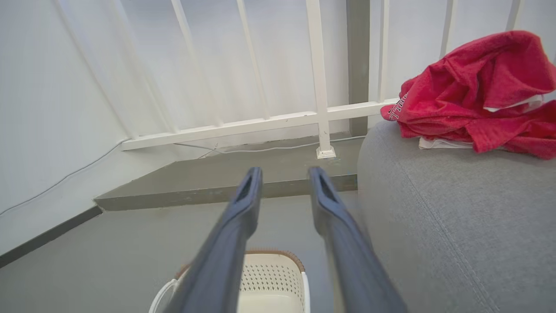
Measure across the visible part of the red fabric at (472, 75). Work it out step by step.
Physical size ≈ 13.3 cm
Opposite edges: (467, 141), (476, 39)
Size in pixels = √((476 − 467)² + (141 − 39)²) = 102 px
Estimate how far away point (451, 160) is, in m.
0.303
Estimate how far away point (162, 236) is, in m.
0.746
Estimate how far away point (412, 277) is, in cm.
26.6
